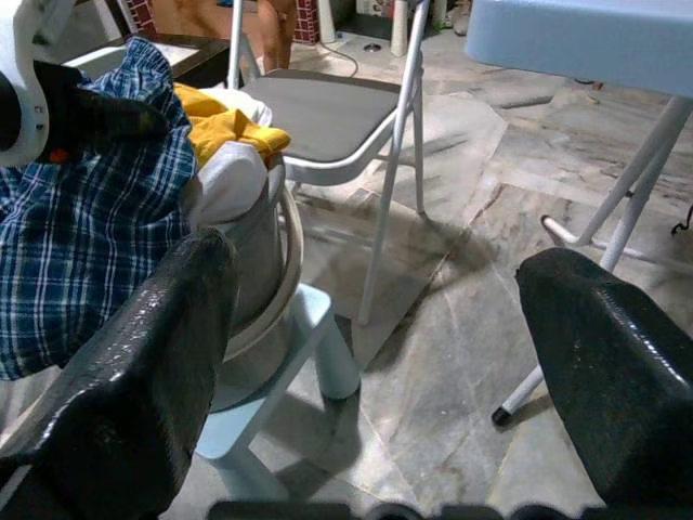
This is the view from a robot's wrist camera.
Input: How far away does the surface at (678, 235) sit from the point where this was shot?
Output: Depth: 108.0 cm.
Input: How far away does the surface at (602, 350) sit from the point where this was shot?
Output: Depth: 7.1 cm.
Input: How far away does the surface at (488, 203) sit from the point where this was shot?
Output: Depth: 122.5 cm.
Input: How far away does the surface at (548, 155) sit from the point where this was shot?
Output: Depth: 134.1 cm.
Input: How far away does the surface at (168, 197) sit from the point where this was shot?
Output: Depth: 35.4 cm.
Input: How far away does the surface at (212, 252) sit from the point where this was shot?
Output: Depth: 8.7 cm.
